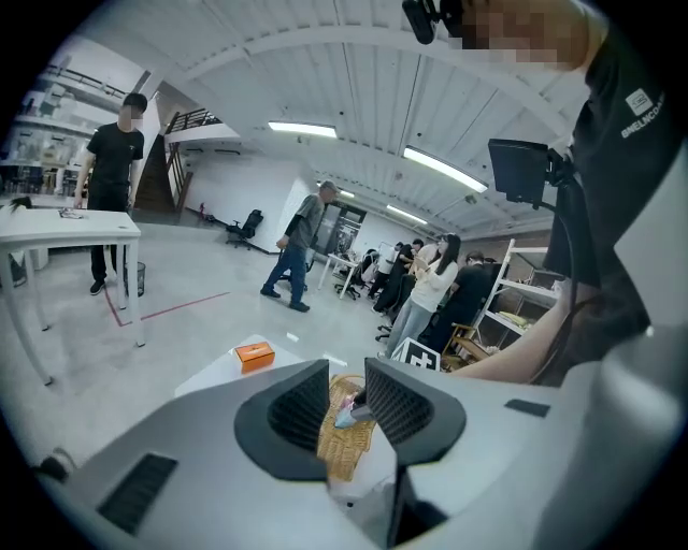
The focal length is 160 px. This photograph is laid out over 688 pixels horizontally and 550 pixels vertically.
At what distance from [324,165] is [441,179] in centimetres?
301.6

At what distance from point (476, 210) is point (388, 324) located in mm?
3030

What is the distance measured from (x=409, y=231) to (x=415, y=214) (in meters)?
0.883

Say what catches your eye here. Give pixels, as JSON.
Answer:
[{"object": "basket", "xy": [342, 438]}]

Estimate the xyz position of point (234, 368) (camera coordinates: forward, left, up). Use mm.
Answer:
(529, 449, -369)

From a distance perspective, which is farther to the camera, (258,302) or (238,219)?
(238,219)

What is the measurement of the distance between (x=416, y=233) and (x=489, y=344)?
4.024m

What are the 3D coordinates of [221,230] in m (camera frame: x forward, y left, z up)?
(3.639, 3.326, 1.272)

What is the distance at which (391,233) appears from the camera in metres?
5.132

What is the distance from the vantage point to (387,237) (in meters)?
5.187

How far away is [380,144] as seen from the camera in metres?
2.296

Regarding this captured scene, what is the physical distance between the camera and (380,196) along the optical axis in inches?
170.50

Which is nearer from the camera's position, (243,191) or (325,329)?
(325,329)

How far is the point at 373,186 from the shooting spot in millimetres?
4126

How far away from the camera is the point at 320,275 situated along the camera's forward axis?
447.5cm

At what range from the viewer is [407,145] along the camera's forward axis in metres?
1.668

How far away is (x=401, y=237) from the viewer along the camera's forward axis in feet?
16.650

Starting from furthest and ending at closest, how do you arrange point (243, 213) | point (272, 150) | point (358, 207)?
1. point (358, 207)
2. point (243, 213)
3. point (272, 150)
